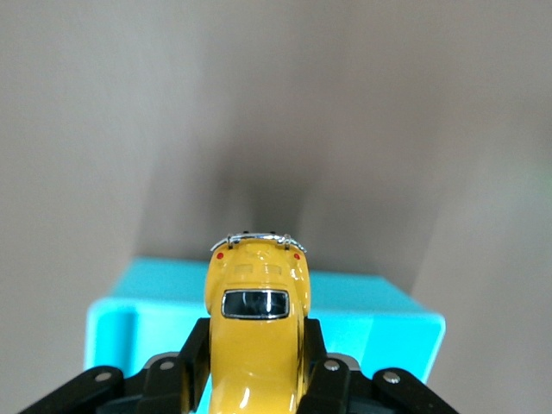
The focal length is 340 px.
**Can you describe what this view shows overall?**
A small toy car is between two black gripper fingers in the foreground. Behind it is a bright blue plastic object that looks like a container, resting on a plain greyish surface. Soft shadows fall on the surface beyond it.

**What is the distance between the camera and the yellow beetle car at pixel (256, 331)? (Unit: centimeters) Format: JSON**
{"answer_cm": 13.2}

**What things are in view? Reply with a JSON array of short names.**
["yellow toy car", "bright blue container-like object", "black gripper fingers", "plain grey surface"]

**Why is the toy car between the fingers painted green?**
The toy car isn't green; it's yellow.

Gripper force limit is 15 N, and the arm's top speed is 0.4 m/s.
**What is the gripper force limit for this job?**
The gripper force limit is 15 N.

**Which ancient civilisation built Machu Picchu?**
Machu Picchu was built by the Inca in the 15th century.

